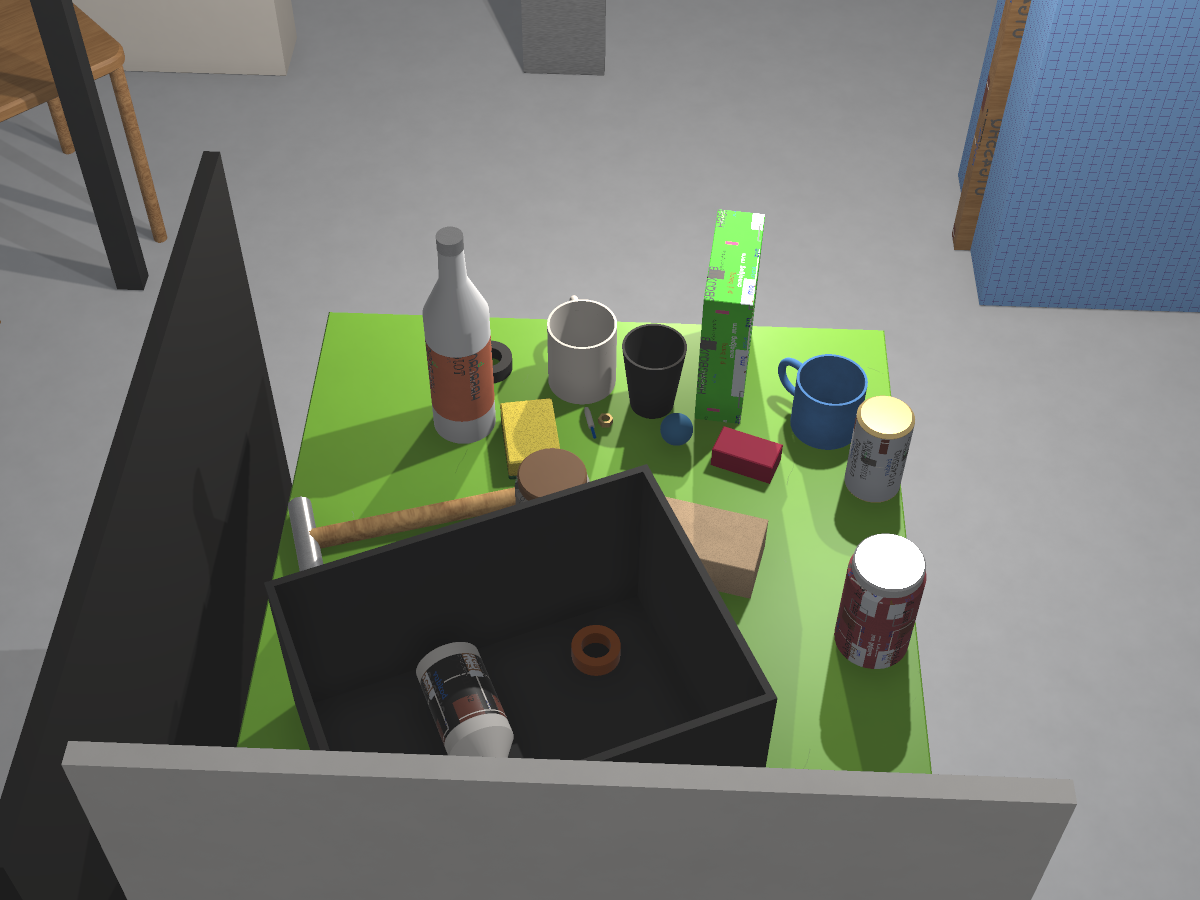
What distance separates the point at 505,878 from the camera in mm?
1295

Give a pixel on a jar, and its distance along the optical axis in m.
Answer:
(880, 601), 1.646 m

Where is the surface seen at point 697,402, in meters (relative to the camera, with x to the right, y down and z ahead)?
(0.119, -0.058, 1.955)

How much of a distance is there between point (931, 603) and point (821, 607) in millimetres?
1013

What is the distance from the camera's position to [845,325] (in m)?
3.190

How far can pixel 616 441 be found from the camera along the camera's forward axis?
6.408 feet

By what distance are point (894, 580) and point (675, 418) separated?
15.47 inches

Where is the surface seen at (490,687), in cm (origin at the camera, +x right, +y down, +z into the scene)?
(-11.3, 24.5, 165.7)

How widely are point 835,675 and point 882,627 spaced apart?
94mm

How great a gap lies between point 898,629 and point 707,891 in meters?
0.477

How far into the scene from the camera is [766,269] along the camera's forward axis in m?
3.294

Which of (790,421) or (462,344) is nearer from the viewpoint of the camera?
(462,344)

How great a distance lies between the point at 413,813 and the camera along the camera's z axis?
3.994 ft

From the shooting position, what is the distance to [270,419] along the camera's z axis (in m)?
2.231

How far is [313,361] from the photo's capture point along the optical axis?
3.114 m

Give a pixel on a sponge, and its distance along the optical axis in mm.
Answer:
(527, 430), 1921 mm

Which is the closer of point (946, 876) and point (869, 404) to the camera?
point (946, 876)

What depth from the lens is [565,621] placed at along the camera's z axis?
1.777 m
